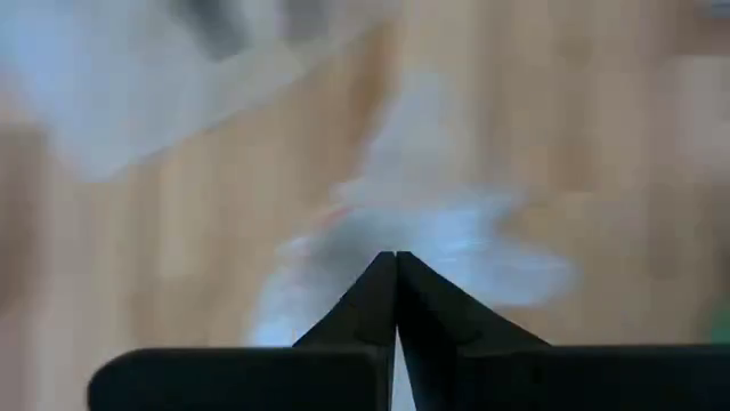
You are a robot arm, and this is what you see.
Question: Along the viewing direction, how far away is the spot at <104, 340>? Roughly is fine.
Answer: Around 27 centimeters.

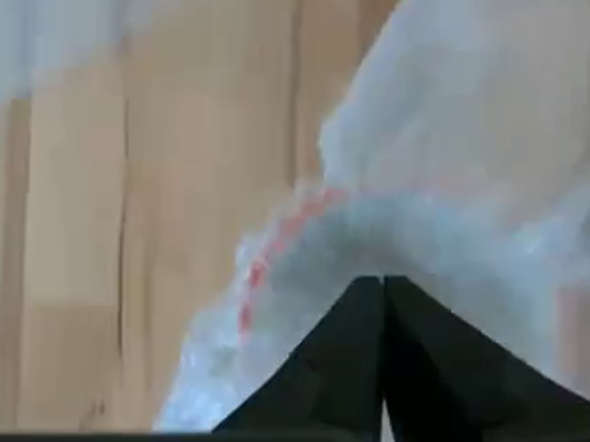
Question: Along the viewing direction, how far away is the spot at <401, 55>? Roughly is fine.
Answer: Around 26 centimeters.

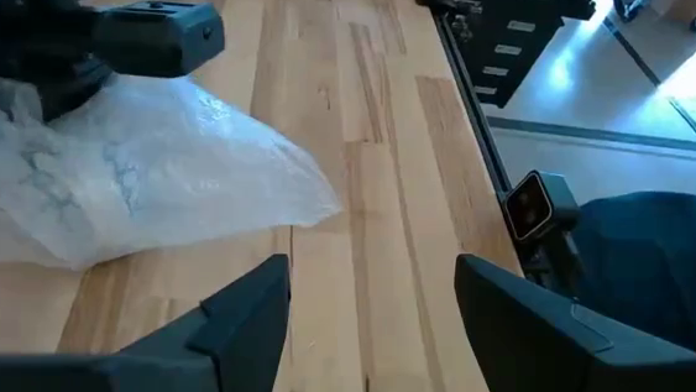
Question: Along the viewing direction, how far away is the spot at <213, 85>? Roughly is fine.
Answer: Around 39 centimeters.

